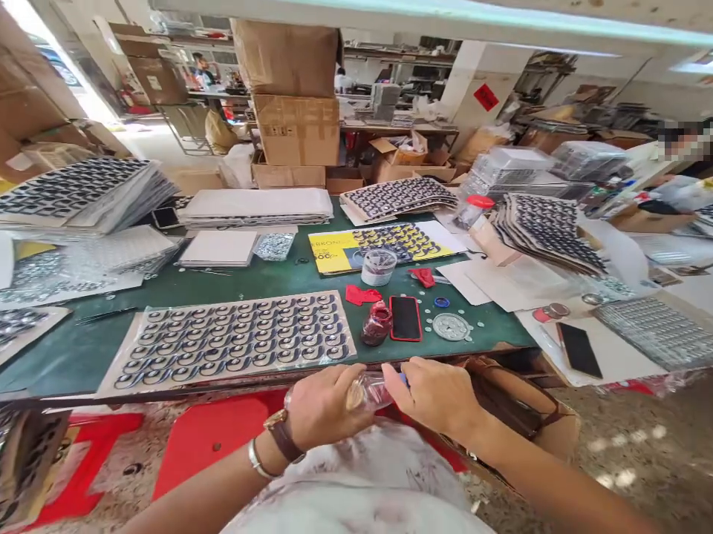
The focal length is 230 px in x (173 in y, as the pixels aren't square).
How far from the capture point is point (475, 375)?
716 mm

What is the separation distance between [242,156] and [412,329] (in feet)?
8.048

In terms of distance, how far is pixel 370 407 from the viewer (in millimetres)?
329

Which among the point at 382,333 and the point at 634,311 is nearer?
the point at 382,333

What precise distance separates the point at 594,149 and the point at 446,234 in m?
0.877

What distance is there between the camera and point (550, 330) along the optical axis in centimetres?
69.1

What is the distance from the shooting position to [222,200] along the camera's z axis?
3.090 ft

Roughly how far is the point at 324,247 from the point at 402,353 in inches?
20.10

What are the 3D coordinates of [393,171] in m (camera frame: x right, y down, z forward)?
(0.354, -1.223, 2.220)

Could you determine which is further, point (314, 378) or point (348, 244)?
point (348, 244)

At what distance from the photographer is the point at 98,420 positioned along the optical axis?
85.1 centimetres

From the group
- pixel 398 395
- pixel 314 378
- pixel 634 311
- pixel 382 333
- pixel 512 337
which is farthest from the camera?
pixel 634 311

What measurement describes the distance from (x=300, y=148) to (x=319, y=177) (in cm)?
37.5

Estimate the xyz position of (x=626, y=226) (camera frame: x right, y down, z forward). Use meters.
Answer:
(1.352, -0.269, 1.196)

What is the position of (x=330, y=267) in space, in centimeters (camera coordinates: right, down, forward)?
(-9.0, 0.0, 77.6)

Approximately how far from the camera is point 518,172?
1010 mm

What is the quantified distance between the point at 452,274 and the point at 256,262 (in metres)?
0.674

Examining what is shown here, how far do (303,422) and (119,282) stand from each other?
2.669 feet

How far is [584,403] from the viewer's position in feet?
4.456

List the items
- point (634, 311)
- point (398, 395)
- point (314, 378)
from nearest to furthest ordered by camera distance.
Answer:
point (398, 395)
point (314, 378)
point (634, 311)

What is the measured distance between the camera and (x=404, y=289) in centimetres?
75.9

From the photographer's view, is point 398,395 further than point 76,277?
No

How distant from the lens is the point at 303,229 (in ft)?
3.068
